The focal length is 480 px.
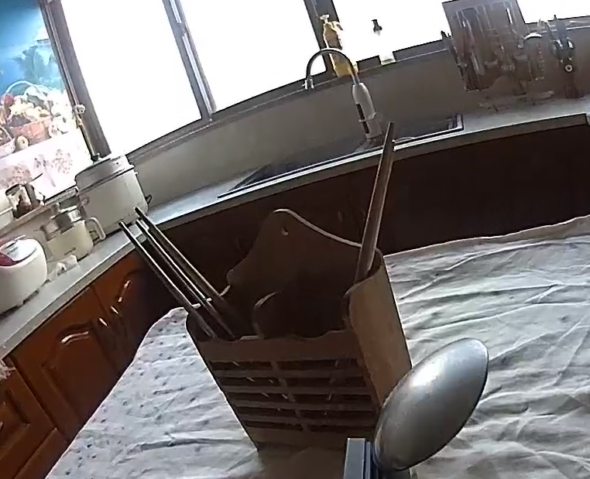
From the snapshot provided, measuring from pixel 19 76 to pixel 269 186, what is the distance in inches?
61.68

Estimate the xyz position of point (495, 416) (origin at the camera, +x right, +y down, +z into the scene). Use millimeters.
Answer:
(152, 132, 321)

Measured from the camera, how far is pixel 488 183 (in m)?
1.231

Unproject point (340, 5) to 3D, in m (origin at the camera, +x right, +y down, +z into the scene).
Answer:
(0.154, -1.012, 1.863)

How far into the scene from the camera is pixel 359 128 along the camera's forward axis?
6.073 ft

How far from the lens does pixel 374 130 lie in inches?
66.61

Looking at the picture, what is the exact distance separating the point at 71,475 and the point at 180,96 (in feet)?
6.741

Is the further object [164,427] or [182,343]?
[182,343]

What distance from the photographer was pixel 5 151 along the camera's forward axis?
1.859 meters

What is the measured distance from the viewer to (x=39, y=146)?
2.060 m

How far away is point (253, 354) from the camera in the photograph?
0.341m

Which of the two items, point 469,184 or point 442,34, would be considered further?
point 442,34

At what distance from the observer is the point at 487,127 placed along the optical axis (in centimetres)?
120.8

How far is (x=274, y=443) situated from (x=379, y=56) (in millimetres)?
1710

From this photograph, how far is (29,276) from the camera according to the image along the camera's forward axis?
1339mm

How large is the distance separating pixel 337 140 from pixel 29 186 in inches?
51.57

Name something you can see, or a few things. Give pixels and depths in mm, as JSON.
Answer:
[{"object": "metal spoon", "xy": [431, 404], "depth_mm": 100}, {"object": "holder", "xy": [304, 371], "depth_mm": 325}]
